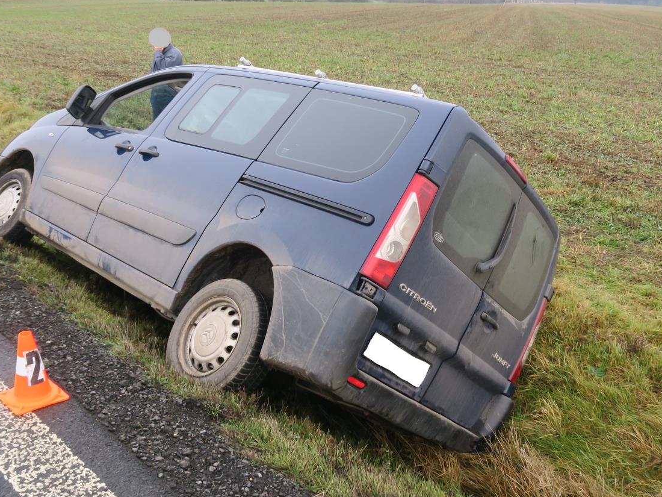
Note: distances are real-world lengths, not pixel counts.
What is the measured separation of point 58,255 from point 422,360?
12.6 ft

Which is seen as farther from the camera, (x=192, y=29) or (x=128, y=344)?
(x=192, y=29)

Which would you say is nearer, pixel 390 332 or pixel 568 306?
pixel 390 332

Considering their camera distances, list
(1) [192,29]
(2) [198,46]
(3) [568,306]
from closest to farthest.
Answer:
(3) [568,306]
(2) [198,46]
(1) [192,29]

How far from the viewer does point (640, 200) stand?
8.52m

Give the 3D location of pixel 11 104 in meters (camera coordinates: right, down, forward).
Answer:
(-5.37, -2.42, 12.14)

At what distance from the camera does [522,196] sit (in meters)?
4.10

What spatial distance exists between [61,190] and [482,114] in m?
11.6

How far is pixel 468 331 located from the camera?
370 cm

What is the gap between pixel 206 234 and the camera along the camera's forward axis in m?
3.98

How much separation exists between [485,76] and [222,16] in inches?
1476

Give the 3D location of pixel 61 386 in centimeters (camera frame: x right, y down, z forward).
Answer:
(-133, 68, 353)

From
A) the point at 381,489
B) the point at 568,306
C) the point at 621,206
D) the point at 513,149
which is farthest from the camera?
the point at 513,149

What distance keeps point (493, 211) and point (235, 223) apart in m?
1.42

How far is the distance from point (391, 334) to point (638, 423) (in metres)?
1.99

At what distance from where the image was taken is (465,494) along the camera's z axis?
3.83 meters

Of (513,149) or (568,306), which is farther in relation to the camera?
(513,149)

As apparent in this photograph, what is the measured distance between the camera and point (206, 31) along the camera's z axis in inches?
1627

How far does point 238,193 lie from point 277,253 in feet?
1.94

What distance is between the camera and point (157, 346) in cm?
466

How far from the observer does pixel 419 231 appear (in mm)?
3367

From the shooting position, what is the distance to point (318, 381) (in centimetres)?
323

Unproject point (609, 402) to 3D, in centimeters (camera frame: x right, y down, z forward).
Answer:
(185, 102, 454)
